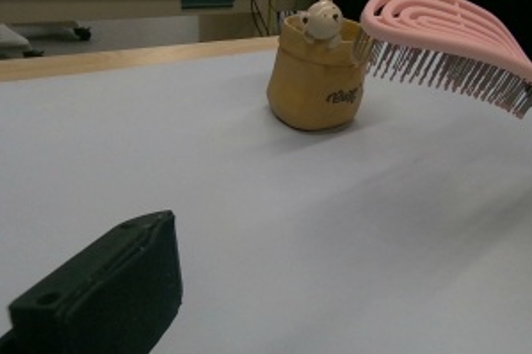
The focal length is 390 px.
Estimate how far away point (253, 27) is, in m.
1.630
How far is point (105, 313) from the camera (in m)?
0.063
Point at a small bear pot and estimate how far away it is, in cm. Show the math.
Pixel: (314, 89)
Edge pixels: (309, 131), (322, 39)
Size in pixels = sqrt((322 - 309)^2 + (131 - 39)^2) = 93 px
Actual size: about 7.4 cm
Distance from the camera = focal length * actual size / size in pixels = 390 * 7.4 / 93 = 31.0 cm
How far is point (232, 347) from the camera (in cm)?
17.5
